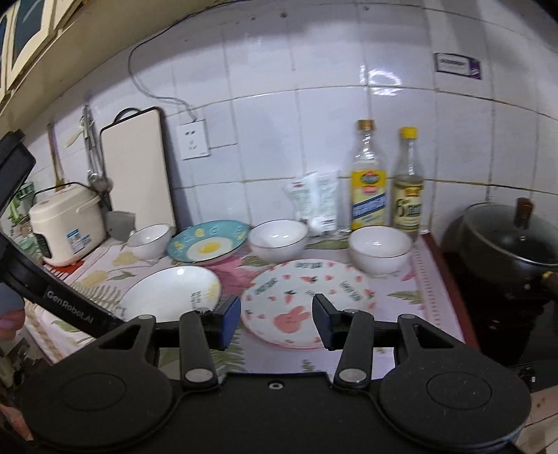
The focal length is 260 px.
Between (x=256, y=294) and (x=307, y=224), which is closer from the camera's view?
(x=256, y=294)

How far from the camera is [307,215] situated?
561 millimetres

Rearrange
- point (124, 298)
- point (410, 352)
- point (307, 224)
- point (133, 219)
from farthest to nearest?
point (133, 219) > point (307, 224) > point (124, 298) > point (410, 352)

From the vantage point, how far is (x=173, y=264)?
1.854 feet

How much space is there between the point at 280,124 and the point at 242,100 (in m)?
0.10

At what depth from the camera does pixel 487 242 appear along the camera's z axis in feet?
1.00

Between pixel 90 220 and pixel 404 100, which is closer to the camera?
pixel 404 100

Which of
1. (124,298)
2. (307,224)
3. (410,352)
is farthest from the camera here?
(307,224)

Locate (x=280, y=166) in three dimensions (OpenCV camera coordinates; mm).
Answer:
(12, -174, 578)

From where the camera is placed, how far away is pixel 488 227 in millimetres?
384

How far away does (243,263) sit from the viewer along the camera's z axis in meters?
0.54

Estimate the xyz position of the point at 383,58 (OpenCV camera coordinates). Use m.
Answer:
(0.220, -0.372, 0.395)

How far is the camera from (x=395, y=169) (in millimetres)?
489

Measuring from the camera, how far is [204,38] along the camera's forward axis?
1.492 feet

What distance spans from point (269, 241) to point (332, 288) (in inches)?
7.23

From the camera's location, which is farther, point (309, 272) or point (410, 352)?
point (309, 272)

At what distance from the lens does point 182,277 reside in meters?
0.47

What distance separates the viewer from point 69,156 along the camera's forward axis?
73.4cm

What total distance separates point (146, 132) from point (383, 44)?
0.61 metres

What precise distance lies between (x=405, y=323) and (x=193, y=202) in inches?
26.73

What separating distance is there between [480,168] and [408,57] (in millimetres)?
293

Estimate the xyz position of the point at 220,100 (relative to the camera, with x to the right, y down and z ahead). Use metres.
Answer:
(-0.127, -0.328, 0.531)

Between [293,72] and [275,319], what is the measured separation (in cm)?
47.9
